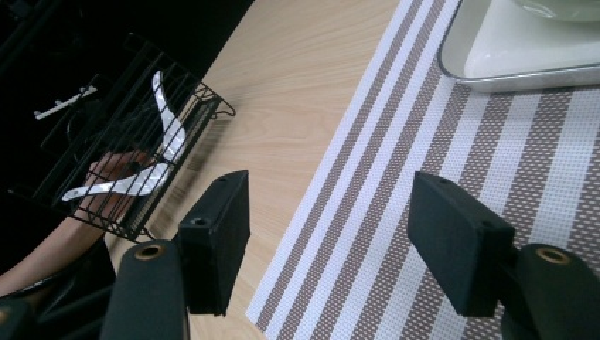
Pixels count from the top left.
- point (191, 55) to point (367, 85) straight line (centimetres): 116.0
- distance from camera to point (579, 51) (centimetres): 14.0
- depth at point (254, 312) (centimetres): 20.4
